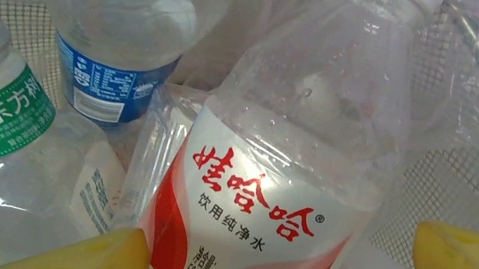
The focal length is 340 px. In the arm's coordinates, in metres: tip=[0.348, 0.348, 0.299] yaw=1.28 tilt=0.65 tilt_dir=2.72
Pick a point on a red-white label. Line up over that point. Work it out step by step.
Red-white label: pixel (289, 177)
Spot straight below the gripper: (280, 241)
Gap right in the picture ≈ 0.001 m
Gap up in the picture ≈ 0.016 m
Picture right, in the arm's axes = (cos(yaw), sin(yaw)) = (cos(1.28), sin(1.28)) = (0.287, 0.958)
Picture up, in the arm's axes = (-sin(yaw), cos(yaw)) = (-0.958, 0.287)
Move = gap right × picture right + gap up × picture up = 0.001 × (0.287, 0.958) + 0.016 × (-0.958, 0.287) = (-0.015, 0.006) m
Target = tip + move = (0.348, 0.348) + (-0.015, 0.006) = (0.333, 0.354) m
Distance to move = √((-0.015)² + 0.006²) = 0.016 m
Lined up to begin with (within 0.02 m)? 0.016 < 0.02, so yes
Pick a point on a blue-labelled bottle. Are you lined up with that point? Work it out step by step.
Blue-labelled bottle: pixel (112, 54)
Spot straight below the gripper: (280, 241)
Gap right in the picture ≈ -0.064 m
Gap up in the picture ≈ 0.068 m
Picture right, in the arm's axes = (cos(yaw), sin(yaw)) = (cos(1.28), sin(1.28)) = (0.287, 0.958)
Picture up, in the arm's axes = (-sin(yaw), cos(yaw)) = (-0.958, 0.287)
Move = gap right × picture right + gap up × picture up = -0.064 × (0.287, 0.958) + 0.068 × (-0.958, 0.287) = (-0.084, -0.042) m
Target = tip + move = (0.348, 0.348) + (-0.084, -0.042) = (0.264, 0.306) m
Distance to move = √((-0.084)² + (-0.042)²) = 0.094 m
Lined up (within 0.02 m)? 0.094 ≥ 0.02, so no
